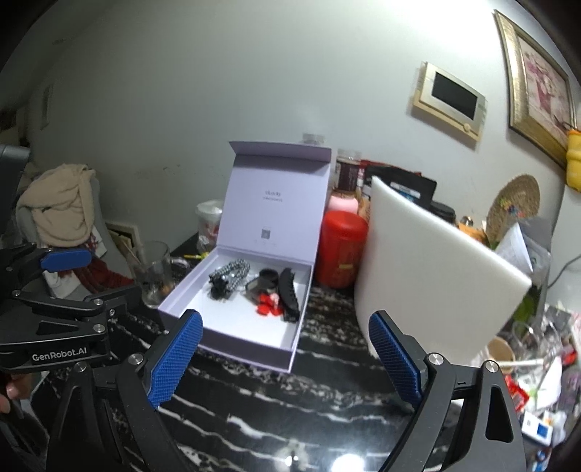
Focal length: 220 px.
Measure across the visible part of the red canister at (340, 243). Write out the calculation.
Real size ≈ 16.7 cm
Edge pixels: (330, 287), (348, 212)
Apparent size = √((348 - 330)² + (287 - 212)²) = 77 px
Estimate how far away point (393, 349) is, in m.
0.082
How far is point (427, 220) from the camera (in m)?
0.225
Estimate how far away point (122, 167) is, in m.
0.752
